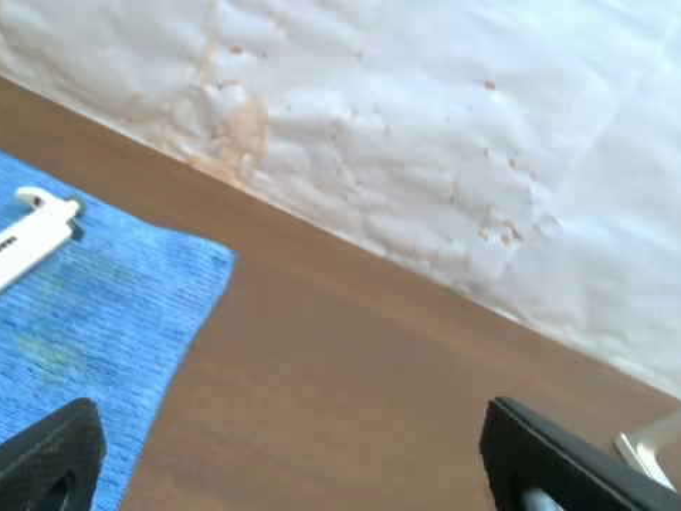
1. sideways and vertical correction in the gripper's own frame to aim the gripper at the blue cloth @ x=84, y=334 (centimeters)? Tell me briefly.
You'd move 14.3 centimeters to the left and 11.0 centimeters down.
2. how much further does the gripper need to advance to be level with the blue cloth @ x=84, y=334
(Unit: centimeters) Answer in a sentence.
Along where the gripper points, the separation between its tips and the blue cloth @ x=84, y=334 is 17.3 centimeters.
